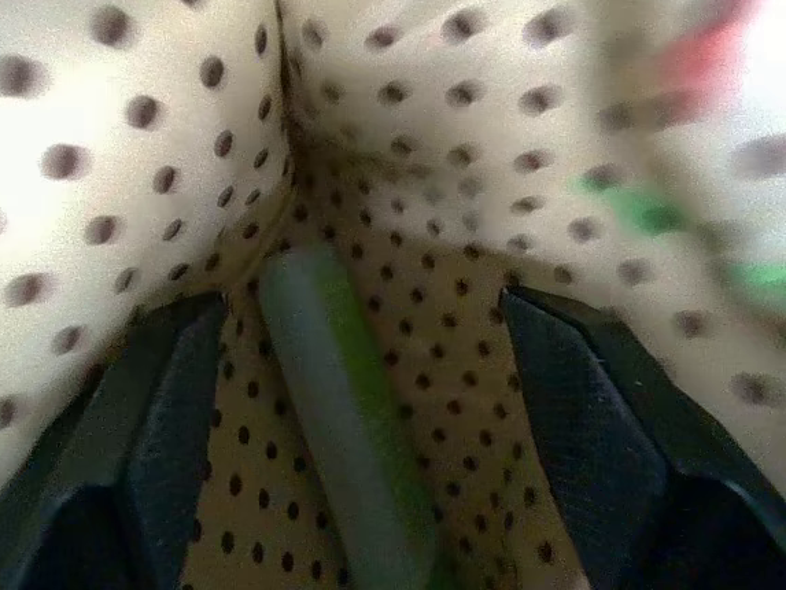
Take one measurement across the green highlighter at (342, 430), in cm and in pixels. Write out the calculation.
True span ≈ 2.2 cm
Opposite edges: (308, 442), (395, 413)
Span in the image = √((395 - 308)² + (442 - 413)²) = 92 px
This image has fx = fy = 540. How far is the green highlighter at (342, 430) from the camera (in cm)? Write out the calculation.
Depth = focal length · true span / span in the image = 540 · 2.2 / 92 = 12.9 cm
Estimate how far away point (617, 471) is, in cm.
6.7
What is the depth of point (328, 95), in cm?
9.6
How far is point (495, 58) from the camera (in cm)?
7.5
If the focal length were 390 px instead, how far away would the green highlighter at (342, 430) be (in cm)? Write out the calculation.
Depth = focal length · true span / span in the image = 390 · 2.2 / 92 = 9.3 cm
